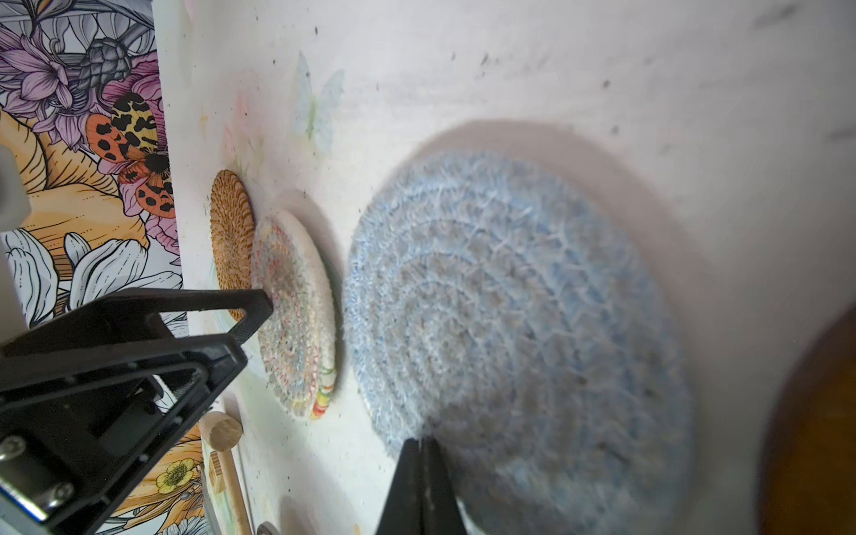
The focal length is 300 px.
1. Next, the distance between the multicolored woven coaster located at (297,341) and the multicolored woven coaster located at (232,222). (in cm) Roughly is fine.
11 cm.
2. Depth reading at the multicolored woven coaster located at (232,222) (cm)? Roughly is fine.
21 cm.
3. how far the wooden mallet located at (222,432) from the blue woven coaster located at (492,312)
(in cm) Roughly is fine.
32 cm.
